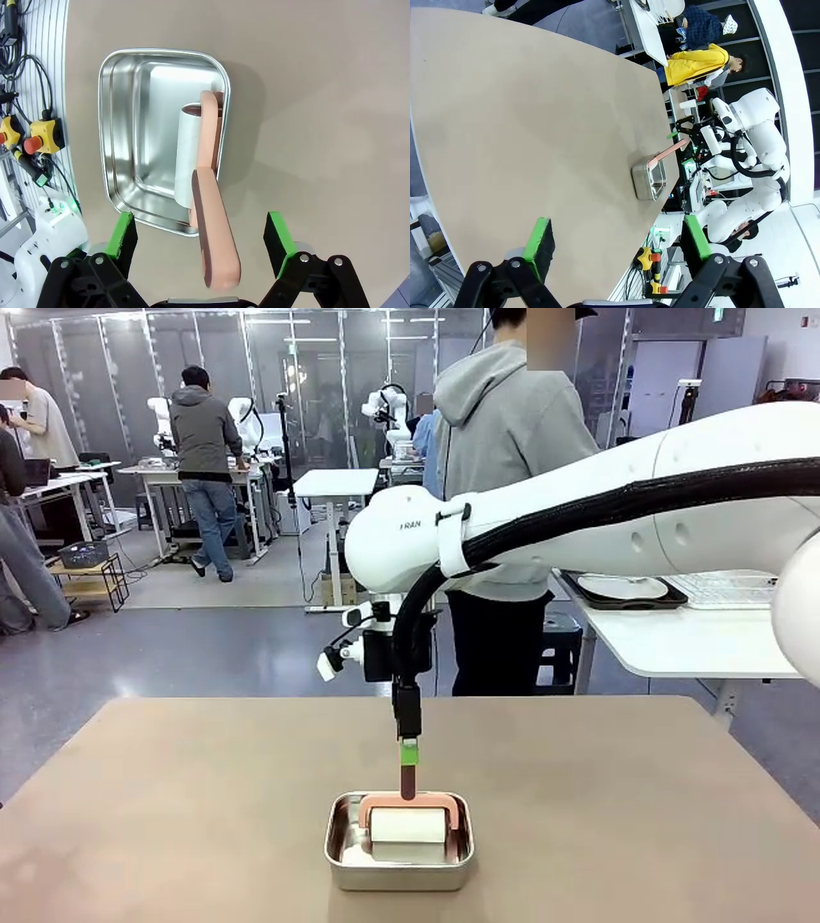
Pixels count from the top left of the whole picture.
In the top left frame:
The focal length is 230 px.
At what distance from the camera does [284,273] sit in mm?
88

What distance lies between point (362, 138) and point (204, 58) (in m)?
0.180

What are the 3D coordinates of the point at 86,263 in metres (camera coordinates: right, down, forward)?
(-0.057, 0.050, 0.094)

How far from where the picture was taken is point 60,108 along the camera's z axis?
488 mm

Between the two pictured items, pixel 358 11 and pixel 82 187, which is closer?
pixel 358 11

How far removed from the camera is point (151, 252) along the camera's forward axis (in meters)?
0.360

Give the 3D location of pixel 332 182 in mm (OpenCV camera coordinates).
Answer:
(142, 26, 234)

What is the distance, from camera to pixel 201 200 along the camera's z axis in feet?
0.520

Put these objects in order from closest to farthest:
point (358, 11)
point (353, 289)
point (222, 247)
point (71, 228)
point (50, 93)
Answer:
1. point (353, 289)
2. point (222, 247)
3. point (358, 11)
4. point (50, 93)
5. point (71, 228)

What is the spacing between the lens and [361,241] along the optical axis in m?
0.250

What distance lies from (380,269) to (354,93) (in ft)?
0.892

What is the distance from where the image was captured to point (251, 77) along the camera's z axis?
0.218 m

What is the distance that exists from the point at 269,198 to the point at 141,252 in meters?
0.241

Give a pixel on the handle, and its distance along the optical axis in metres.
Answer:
(215, 237), 0.126 metres

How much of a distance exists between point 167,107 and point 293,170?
0.510 ft

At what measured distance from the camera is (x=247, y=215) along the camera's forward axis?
280 mm

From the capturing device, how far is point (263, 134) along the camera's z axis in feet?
0.778

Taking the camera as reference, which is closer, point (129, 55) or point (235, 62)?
point (129, 55)
